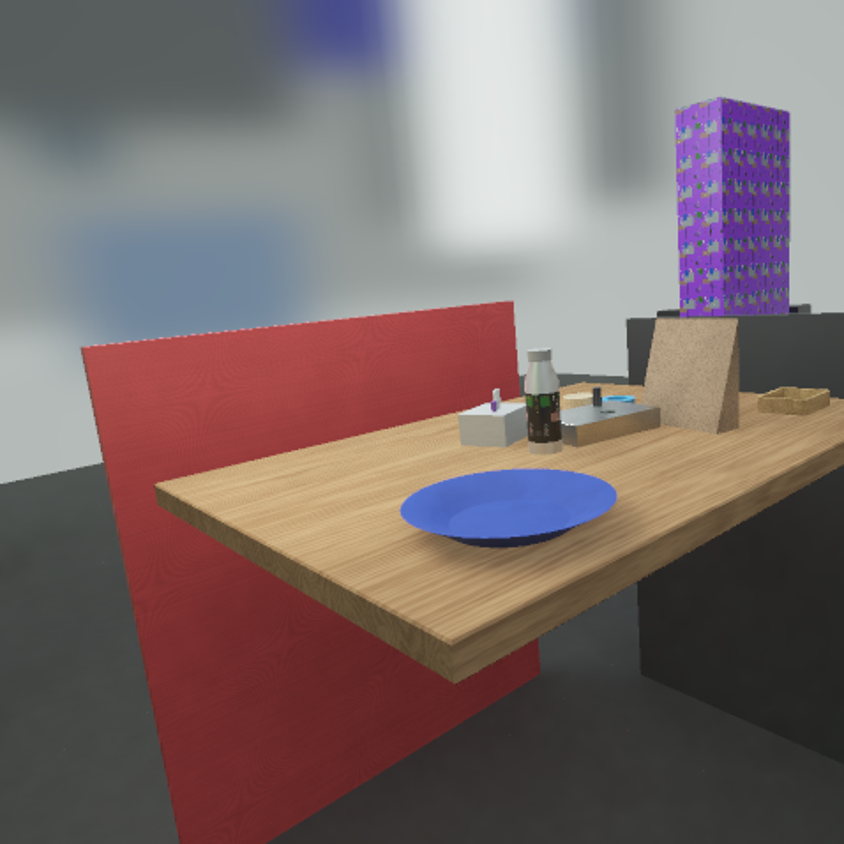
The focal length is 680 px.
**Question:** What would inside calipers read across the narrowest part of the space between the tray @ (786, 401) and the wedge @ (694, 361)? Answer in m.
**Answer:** 0.10 m.

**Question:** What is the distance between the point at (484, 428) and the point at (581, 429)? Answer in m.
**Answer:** 0.13 m.

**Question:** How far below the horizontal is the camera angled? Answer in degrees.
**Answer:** 11°.

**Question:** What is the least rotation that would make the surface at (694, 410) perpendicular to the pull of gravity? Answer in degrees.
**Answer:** 73°.

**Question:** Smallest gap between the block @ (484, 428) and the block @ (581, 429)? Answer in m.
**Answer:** 0.01 m.

